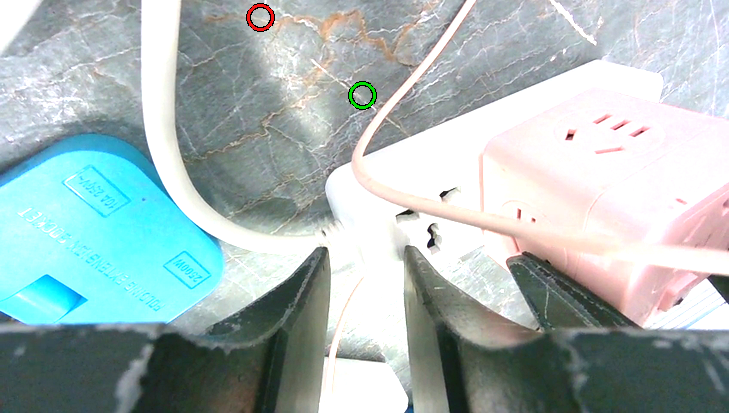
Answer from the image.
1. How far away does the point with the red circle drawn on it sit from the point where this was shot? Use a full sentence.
The estimated depth of the point with the red circle drawn on it from the camera is 11.4 cm.
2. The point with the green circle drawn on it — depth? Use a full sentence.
The point with the green circle drawn on it is at a depth of 14.1 cm.
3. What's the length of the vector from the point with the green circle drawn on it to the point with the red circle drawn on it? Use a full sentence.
The point with the red circle drawn on it lies at a distance from the point with the green circle drawn on it of about 4.4 cm.
